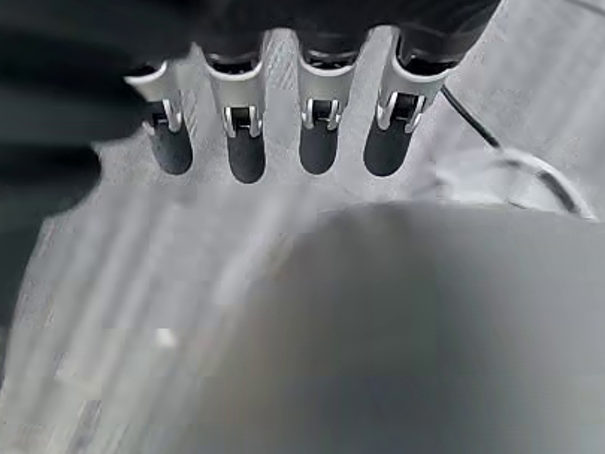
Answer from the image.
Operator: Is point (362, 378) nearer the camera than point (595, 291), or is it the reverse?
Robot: point (362, 378)
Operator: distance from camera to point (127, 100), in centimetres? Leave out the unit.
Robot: 6.2
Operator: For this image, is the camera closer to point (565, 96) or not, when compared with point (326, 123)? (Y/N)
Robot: N
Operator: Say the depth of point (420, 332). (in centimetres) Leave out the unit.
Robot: 14.2
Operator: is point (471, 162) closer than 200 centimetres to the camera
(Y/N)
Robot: Y
